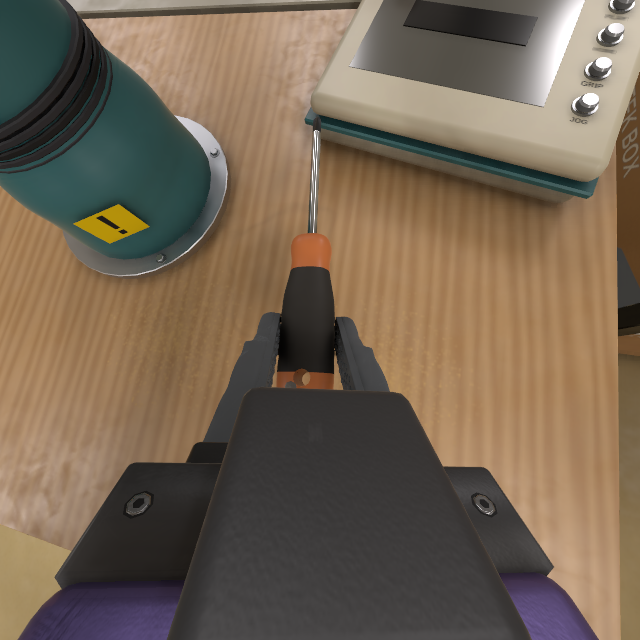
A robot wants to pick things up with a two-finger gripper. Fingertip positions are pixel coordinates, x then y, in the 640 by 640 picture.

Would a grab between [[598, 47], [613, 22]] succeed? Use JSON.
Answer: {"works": true}

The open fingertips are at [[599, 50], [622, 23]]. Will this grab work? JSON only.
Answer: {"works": true}

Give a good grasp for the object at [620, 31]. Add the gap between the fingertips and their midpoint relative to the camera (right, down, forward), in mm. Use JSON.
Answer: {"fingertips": [[589, 29], [630, 43]], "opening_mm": 39, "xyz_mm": [278, -272, 255]}

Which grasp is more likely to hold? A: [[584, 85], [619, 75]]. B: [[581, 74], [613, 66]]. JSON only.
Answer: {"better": "B", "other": "slips"}

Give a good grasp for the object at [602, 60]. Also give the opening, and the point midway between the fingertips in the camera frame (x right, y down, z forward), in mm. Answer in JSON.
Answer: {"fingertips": [[566, 80], [628, 61]], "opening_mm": 55, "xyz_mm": [260, -234, 250]}

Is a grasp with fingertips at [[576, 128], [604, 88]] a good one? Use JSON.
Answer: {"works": true}

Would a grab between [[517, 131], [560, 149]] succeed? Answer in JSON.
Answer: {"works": false, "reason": "misses"}

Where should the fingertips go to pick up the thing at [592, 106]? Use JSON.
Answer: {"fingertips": [[563, 96], [605, 115]]}

